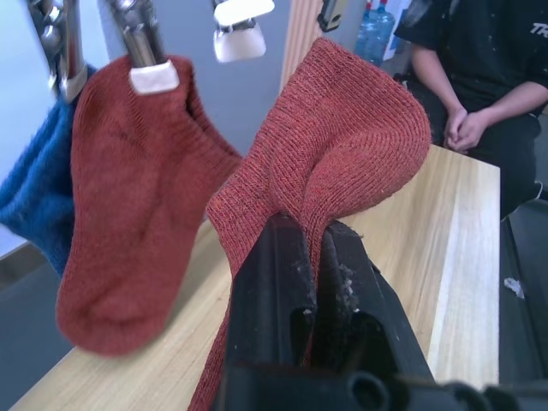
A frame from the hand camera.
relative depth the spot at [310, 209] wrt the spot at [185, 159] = -12.7 cm
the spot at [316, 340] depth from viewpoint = 6.9 cm
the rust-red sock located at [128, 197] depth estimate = 20.5 cm
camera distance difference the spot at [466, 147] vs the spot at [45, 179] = 70.5 cm
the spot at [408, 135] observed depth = 9.3 cm
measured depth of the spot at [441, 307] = 33.5 cm
